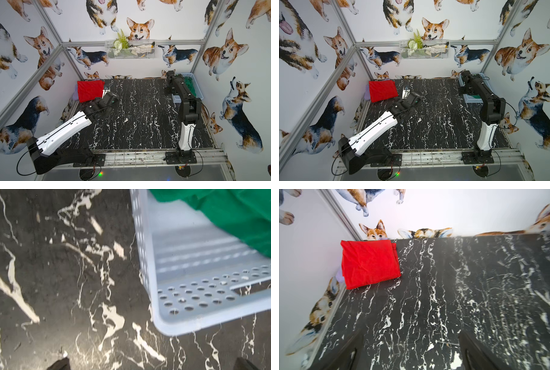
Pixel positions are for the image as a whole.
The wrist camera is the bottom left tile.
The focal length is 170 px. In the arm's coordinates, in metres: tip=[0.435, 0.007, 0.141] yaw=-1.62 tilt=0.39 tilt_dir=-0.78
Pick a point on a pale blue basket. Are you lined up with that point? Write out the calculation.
Pale blue basket: pixel (196, 297)
Spot straight below the gripper: (126, 294)
Gap right in the picture ≈ 0.068 m
Gap up in the picture ≈ 0.007 m
Picture right, in the arm's axes = (cos(yaw), sin(yaw)) = (cos(-1.62), sin(-1.62)) = (-0.049, -0.999)
Picture up, in the arm's axes = (-sin(yaw), cos(yaw)) = (0.999, -0.049)
Move = gap right * picture right + gap up * picture up = 0.068 * (-0.049, -0.999) + 0.007 * (0.999, -0.049) = (0.004, -0.068) m
Goal = tip + move = (0.435, 0.007) + (0.004, -0.068) = (0.439, -0.061) m
Length of the move = sqrt(0.004^2 + (-0.068)^2) = 0.068 m
Lined up (within 0.02 m)? 0.068 >= 0.02, so no
